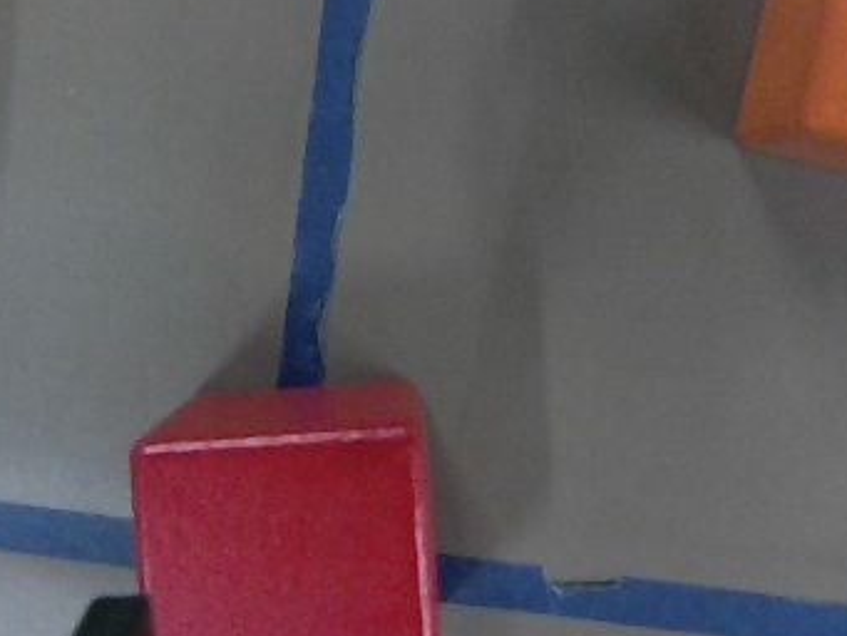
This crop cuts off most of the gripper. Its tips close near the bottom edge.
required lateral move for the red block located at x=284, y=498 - left
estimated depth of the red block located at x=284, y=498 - 19.2 cm
